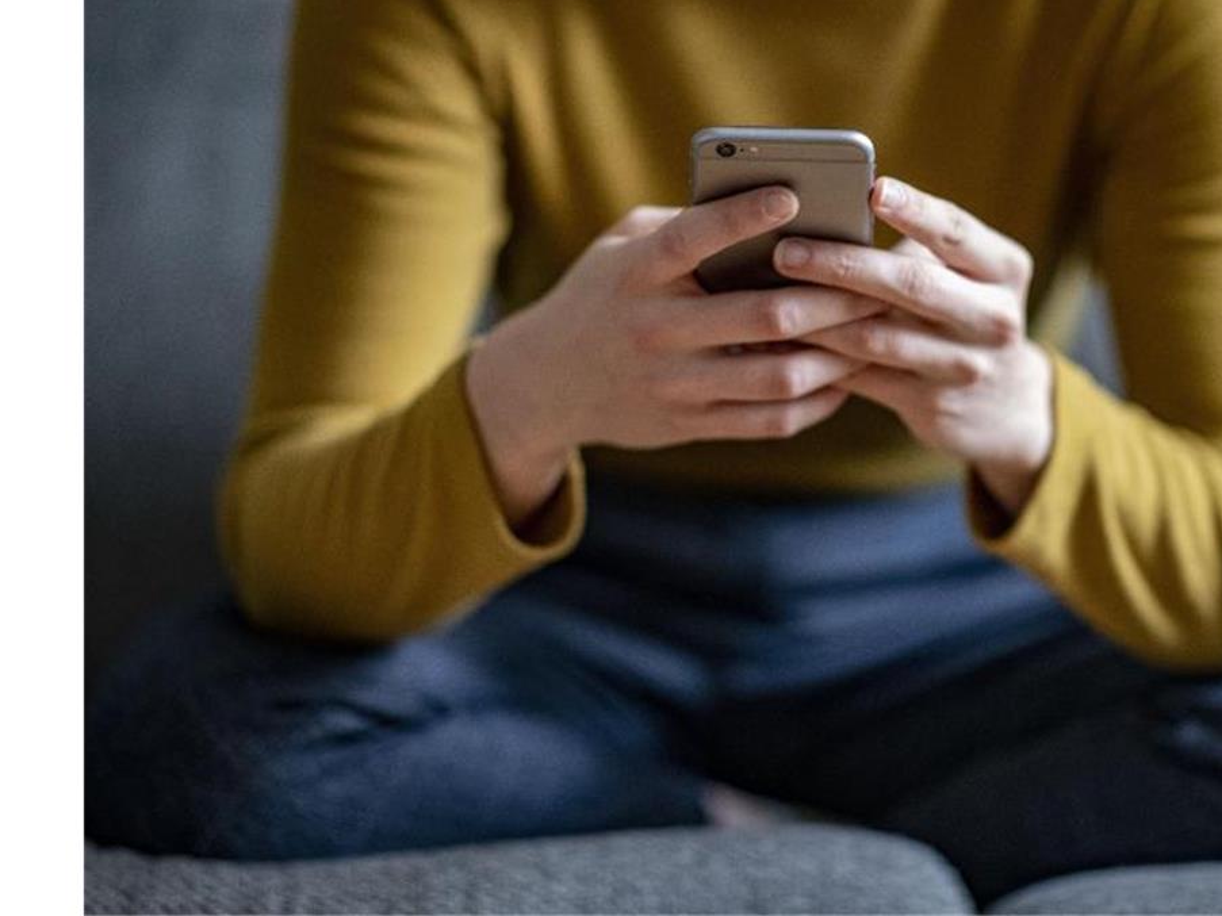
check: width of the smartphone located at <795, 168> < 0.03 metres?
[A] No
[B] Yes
A
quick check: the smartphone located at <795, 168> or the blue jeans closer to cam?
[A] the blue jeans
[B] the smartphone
B
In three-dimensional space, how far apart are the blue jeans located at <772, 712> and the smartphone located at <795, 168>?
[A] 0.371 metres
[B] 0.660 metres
A
